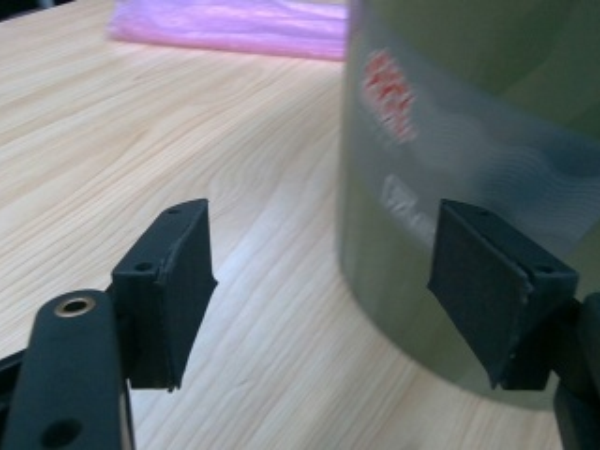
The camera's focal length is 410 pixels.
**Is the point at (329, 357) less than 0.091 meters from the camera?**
no

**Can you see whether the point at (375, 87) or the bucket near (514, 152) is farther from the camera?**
the point at (375, 87)

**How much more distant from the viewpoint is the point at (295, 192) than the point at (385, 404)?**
around 0.079 meters

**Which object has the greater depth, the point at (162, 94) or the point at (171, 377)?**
the point at (162, 94)

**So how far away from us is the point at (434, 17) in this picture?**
around 0.097 meters

